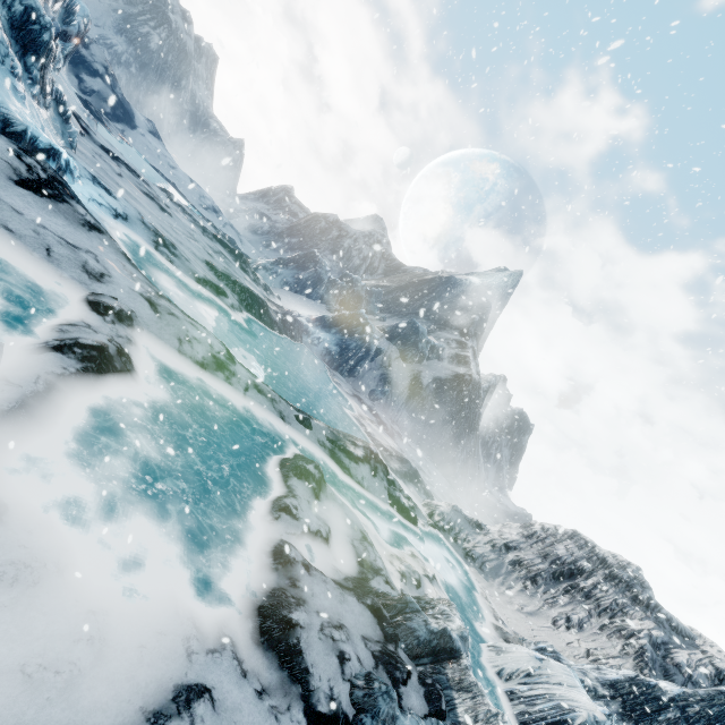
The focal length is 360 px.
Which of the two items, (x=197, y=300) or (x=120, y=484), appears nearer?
(x=120, y=484)

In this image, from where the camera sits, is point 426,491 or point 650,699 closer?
point 650,699

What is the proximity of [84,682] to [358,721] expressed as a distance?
274cm

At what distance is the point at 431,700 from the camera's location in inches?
185

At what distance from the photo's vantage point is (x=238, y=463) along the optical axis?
7.41 metres

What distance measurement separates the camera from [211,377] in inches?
351

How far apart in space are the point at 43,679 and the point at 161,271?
13170mm

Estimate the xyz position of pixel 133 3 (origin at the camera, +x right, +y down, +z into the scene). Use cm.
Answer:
(-5055, -7900, 7988)

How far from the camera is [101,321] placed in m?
6.67

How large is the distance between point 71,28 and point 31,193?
2910cm

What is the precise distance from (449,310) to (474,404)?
2106 cm

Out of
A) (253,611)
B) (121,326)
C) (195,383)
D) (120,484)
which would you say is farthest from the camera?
(195,383)

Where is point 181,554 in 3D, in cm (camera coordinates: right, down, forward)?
(-227, 241, 455)

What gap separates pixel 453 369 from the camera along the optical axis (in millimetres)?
44906

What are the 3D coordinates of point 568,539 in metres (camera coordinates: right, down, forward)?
(9.82, 8.47, 17.31)

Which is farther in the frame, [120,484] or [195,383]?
[195,383]

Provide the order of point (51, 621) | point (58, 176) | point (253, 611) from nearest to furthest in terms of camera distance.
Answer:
point (51, 621), point (253, 611), point (58, 176)

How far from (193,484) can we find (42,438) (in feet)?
7.24

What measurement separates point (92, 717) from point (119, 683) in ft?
0.98

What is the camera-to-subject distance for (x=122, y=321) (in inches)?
286

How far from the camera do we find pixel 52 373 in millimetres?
4734

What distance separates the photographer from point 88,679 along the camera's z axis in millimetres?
2709

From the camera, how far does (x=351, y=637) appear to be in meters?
4.87
